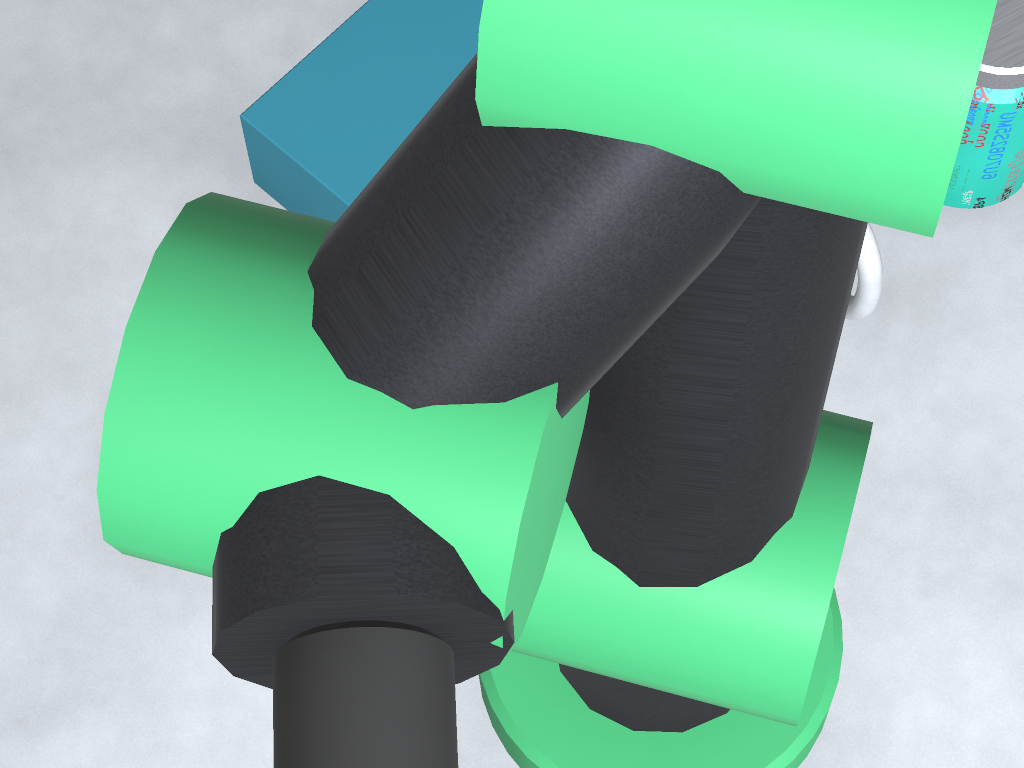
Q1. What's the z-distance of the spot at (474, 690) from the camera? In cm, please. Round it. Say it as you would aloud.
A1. One hundred two centimetres.

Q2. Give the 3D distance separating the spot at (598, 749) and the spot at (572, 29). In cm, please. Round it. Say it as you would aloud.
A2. Forty-three centimetres.

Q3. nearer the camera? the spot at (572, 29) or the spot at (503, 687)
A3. The spot at (572, 29).

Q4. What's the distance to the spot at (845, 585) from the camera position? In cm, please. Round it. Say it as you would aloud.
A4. One hundred three centimetres.

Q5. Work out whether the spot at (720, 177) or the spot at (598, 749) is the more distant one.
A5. The spot at (598, 749).

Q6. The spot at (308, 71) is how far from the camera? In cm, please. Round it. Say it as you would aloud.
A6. One hundred seven centimetres.

